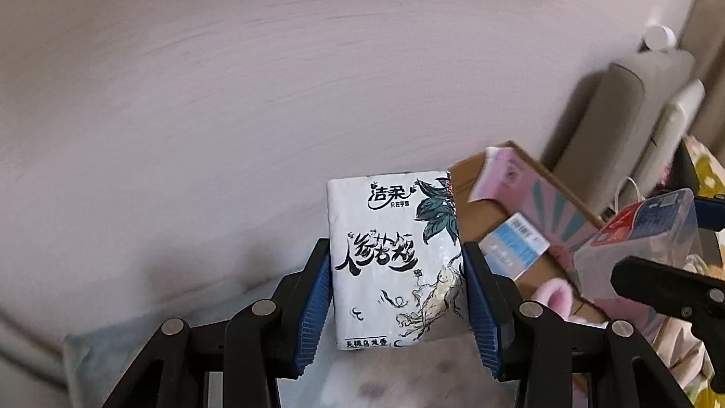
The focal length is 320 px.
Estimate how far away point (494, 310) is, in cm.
7.8
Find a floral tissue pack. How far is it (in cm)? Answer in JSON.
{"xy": [393, 230], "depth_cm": 11.0}
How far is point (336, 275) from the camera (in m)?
0.104
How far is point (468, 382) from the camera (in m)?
0.291
